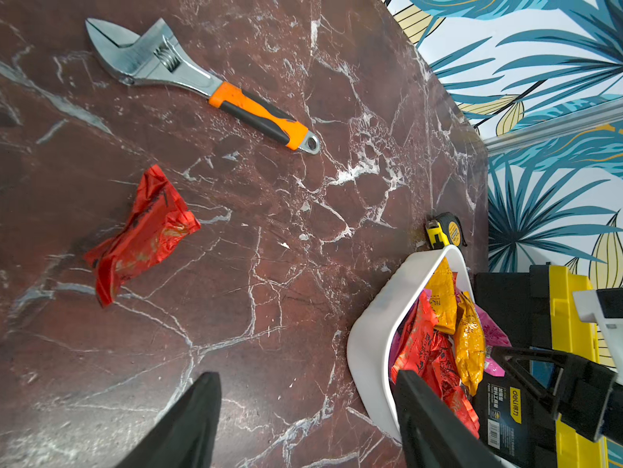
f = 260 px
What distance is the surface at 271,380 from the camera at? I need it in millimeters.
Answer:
From where the picture was taken, the surface at 271,380 is about 247 millimeters away.
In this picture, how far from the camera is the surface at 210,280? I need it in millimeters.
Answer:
Relative to the camera, the surface at 210,280 sits at a depth of 215 millimeters.
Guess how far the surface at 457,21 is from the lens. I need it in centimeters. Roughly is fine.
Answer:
The camera is separated from the surface at 457,21 by 48 centimeters.
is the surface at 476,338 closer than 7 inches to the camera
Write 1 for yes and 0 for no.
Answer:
0
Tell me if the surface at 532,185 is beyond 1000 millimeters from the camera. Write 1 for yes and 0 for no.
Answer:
0
